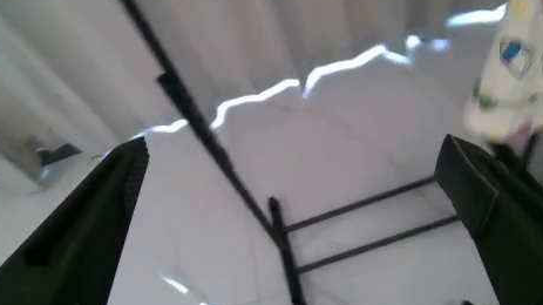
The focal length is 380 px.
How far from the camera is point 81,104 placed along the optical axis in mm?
1417

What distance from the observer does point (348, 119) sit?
4.543ft

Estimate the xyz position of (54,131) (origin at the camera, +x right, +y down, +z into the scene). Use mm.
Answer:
(-926, -86, 1602)

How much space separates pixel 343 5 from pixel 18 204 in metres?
1.533

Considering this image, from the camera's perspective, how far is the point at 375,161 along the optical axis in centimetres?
125.8

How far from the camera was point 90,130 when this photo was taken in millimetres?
1529

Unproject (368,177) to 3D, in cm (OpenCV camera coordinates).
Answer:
(30.9, 8.3, 123.0)

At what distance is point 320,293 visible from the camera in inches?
41.58

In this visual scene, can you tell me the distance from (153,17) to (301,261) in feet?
2.859

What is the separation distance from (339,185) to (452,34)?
0.759m

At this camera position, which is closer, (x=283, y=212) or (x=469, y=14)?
(x=283, y=212)

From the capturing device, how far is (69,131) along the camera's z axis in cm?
151.6

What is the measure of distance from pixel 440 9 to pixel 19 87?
1.494 metres

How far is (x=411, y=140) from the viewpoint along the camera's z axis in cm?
127.0

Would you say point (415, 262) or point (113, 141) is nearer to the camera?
point (415, 262)

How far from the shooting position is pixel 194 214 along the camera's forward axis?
1320 millimetres

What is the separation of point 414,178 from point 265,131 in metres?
0.555

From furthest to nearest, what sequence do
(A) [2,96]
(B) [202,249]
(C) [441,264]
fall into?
(A) [2,96] → (B) [202,249] → (C) [441,264]

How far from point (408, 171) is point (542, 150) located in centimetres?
37.4

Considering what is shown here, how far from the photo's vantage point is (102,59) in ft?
4.272

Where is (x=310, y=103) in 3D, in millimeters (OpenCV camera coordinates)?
(145, -183, 1467)

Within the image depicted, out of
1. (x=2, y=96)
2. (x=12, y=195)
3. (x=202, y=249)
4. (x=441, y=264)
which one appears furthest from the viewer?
(x=12, y=195)

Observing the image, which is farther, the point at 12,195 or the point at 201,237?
the point at 12,195
